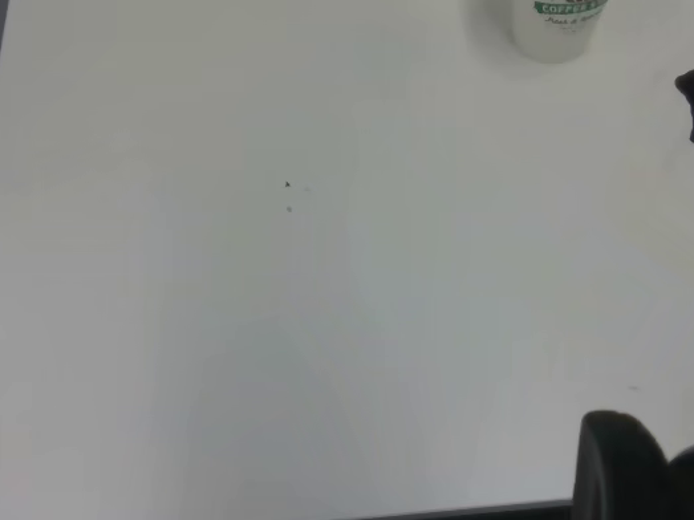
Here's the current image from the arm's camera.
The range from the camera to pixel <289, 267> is 540 mm.
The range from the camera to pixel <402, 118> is 594 mm.
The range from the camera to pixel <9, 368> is 517 mm.
